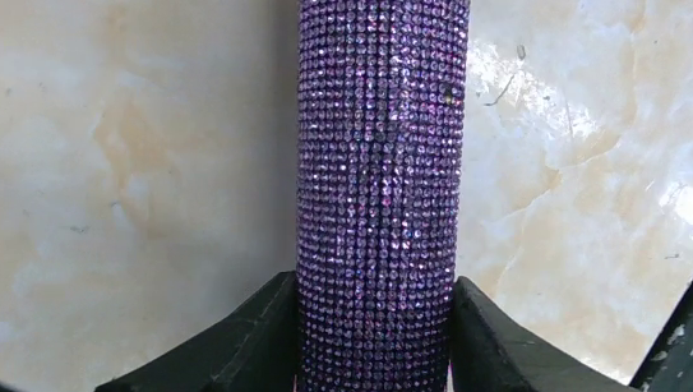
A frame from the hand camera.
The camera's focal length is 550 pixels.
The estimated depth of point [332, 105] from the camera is 123 millimetres.
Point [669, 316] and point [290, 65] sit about 150 millimetres from each other.
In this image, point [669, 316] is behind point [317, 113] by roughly 55 millimetres.
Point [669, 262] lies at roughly 179 millimetres from the camera.
